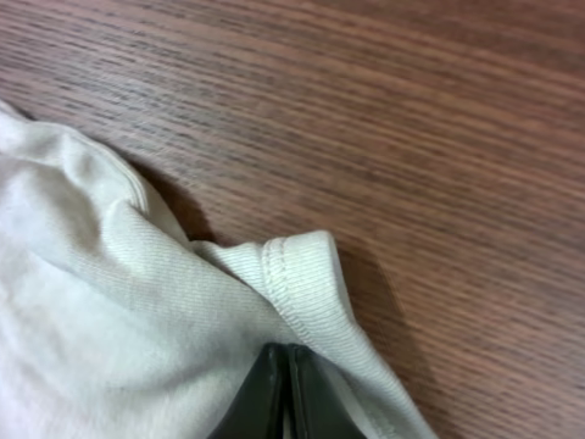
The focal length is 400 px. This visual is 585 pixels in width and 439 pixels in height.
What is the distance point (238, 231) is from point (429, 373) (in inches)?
2.33

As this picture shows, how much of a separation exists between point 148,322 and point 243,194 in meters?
0.040

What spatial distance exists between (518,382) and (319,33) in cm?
9.9

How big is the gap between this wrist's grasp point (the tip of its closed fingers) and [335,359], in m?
0.010

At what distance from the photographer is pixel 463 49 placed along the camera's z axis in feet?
0.317

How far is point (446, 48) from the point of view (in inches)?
3.83

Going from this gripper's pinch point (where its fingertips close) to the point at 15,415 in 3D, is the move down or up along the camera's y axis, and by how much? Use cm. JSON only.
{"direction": "down", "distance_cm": 1.9}

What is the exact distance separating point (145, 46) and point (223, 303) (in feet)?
0.246

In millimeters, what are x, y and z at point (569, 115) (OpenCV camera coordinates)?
(66, -25, 92)

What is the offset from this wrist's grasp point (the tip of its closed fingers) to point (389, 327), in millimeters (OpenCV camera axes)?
(23, -8, 2)

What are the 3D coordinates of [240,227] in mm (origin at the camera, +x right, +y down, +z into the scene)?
(-14, 2, 104)

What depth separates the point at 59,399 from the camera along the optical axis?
4.14 inches

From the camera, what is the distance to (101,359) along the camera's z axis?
0.103 metres

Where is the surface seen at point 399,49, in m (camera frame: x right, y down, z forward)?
(0.027, -0.043, 0.099)

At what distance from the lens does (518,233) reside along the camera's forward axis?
0.305ft

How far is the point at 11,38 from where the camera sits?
11.9 cm

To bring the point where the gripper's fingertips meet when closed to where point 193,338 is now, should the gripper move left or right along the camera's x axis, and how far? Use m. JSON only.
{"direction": "left", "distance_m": 0.025}

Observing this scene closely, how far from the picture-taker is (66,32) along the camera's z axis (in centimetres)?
11.6

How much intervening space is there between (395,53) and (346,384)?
8.3cm

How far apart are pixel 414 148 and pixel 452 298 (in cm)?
3.8

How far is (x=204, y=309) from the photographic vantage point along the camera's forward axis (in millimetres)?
96

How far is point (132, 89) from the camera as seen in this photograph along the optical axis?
0.365 feet
